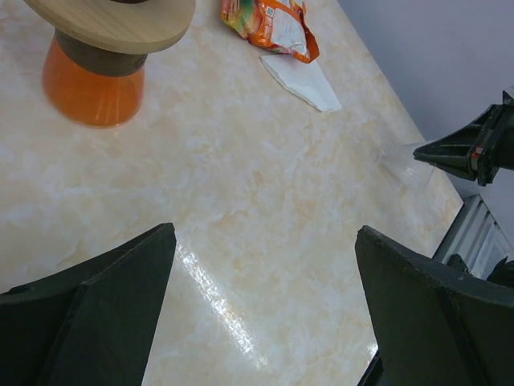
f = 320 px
gap fingertips the orange snack packet:
409 mm.
